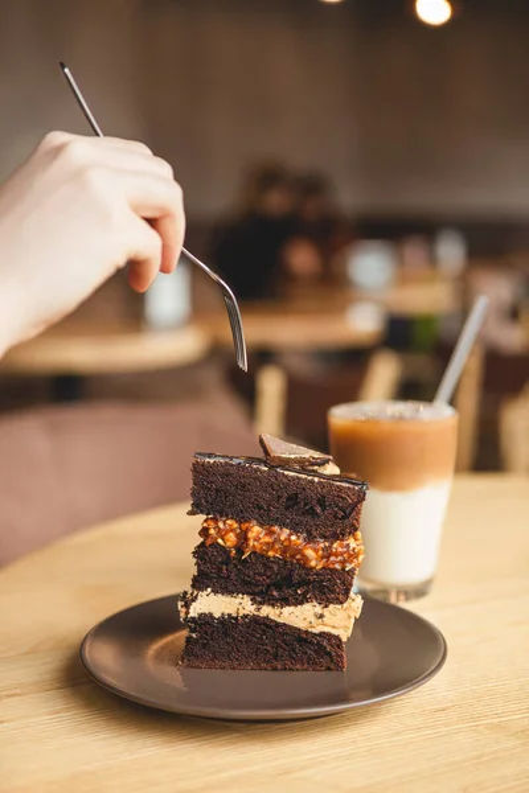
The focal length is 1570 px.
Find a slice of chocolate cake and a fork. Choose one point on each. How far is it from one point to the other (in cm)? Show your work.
Slice of chocolate cake: pixel (273, 561), depth ≈ 82.9 cm
Fork: pixel (187, 254), depth ≈ 85.2 cm
Offset in the image plane ≈ 17.1 cm
Depth offset = 85.2 - 82.9 = 2.3 cm
Total distance = √(offset in the image plane² + depth offset²) = √(17.1² + 2.3²) = 17.3 cm
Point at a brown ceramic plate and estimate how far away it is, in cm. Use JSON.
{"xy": [258, 694], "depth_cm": 77.3}
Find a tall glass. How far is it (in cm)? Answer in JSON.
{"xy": [397, 487], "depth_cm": 94.8}
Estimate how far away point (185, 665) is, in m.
0.813
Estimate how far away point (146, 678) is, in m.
0.785
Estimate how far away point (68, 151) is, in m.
0.794
